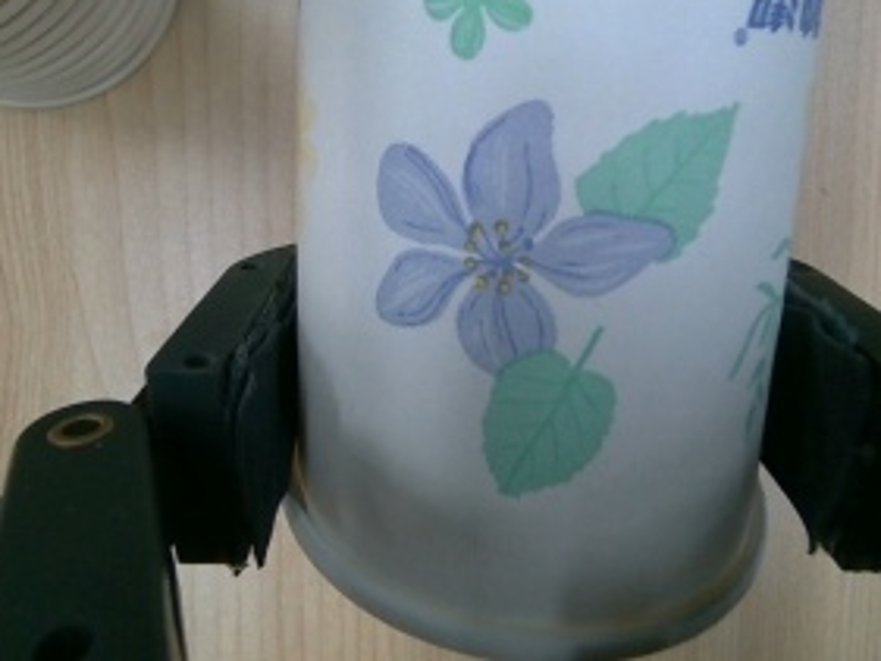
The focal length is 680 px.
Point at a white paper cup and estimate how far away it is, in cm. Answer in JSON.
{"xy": [534, 270], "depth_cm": 5.2}
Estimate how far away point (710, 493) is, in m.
0.061
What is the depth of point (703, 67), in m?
0.050
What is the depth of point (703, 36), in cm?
4.9
